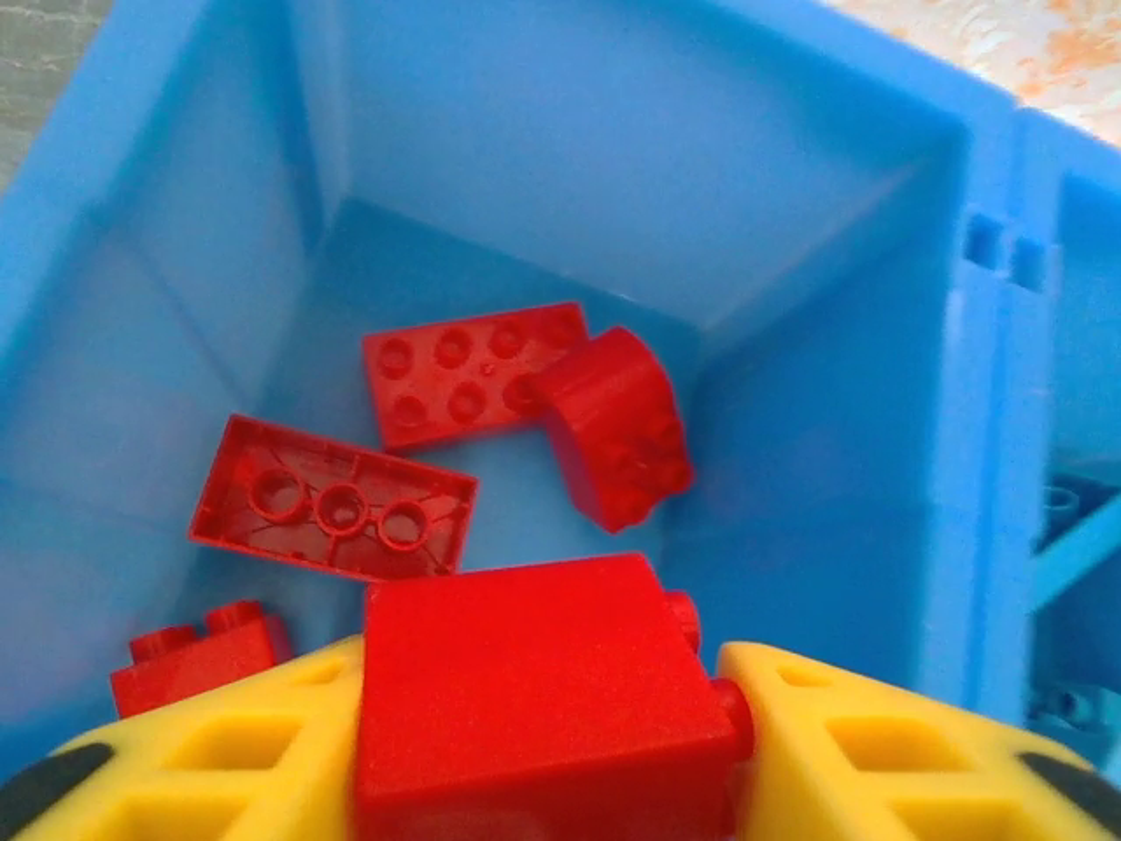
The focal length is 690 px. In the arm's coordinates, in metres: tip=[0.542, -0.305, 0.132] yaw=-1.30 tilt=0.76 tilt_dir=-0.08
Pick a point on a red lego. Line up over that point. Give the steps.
Red lego: at (543, 701)
Going straight down, the gripper lands at: (560, 677)
Offset right in the image ~ -0.008 m
Offset up in the image ~ 0.000 m
Image right, in the arm's axes = (cos(yaw), sin(yaw)) = (cos(-1.30), sin(-1.30)) = (0.267, -0.964)
Image up, in the arm's axes = (-sin(yaw), cos(yaw)) = (0.964, 0.267)
Move = offset right * image right + offset up * image up = -0.008 * (0.267, -0.964) + 0.000 * (0.964, 0.267) = (-0.002, 0.008) m
Goal = tip + move = (0.542, -0.305) + (-0.002, 0.008) = (0.540, -0.297) m
Length of the move = sqrt((-0.002)**2 + 0.008**2) = 0.008 m
Lined up before the move (within 0.02 m)? 0.008 < 0.02, so yes
